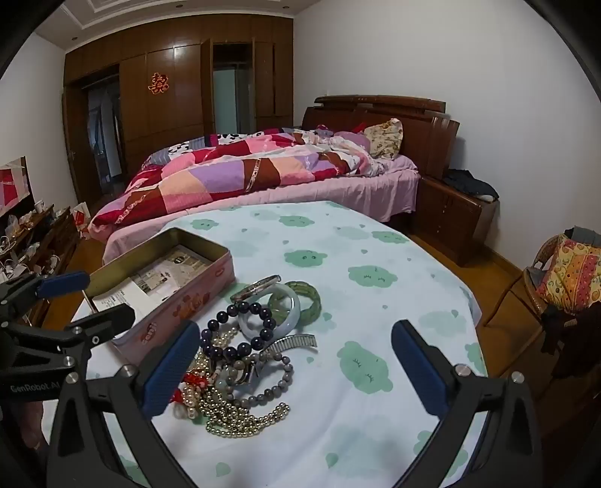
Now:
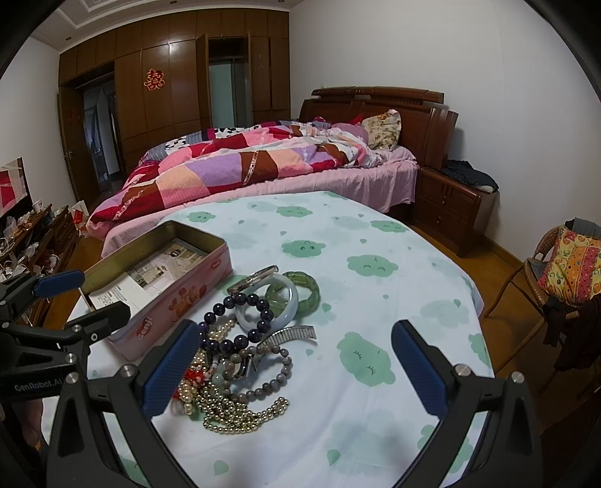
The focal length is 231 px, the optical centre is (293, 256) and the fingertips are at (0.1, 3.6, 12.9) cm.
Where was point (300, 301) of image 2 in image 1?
[301, 310]
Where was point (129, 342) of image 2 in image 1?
[133, 347]
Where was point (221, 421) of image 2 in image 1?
[223, 425]
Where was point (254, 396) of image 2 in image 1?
[256, 402]
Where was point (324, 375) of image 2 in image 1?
[324, 382]
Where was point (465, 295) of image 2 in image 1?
[462, 306]
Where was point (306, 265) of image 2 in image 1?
[307, 274]
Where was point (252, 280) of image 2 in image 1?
[255, 289]
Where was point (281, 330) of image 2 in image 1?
[283, 338]
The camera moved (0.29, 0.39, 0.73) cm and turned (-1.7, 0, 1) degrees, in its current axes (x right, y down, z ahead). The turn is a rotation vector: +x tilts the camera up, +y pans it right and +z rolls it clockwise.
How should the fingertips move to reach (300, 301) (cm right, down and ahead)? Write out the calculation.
In image 1: (301, 310)
Lens distortion: small
With the camera's turn undone = (301, 310) rotated by (1.7, 0, -1) degrees = (302, 303)
Disparity in x = 302 - 300 = 2 px, too small to triangulate
Depth ≈ 25.2 cm
Right of the camera = (x - centre x) × depth / focal length = (300 - 293) × 25.2 / 231 = 0.8 cm
Down from the camera = (y - centre y) × depth / focal length = (301 - 256) × 25.2 / 231 = 4.9 cm
From the fingertips = (right, down, depth) - fingertips = (0.8, 4.9, 25.2) - (0.1, 3.6, 12.9) = (0.7, 1.3, 12.3) cm
Would the fingertips close on that exact spot? no
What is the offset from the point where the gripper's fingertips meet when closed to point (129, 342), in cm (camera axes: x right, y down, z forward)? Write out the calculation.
In image 1: (133, 347)
Lens distortion: too large to triangulate
Depth ≈ 18.0 cm
Right of the camera ≈ -16.8 cm
Down from the camera ≈ 8.9 cm
From the fingertips = (right, down, depth) - fingertips = (-16.8, 8.9, 18.0) - (0.1, 3.6, 12.9) = (-16.9, 5.3, 5.1) cm
Would the fingertips close on that exact spot? no
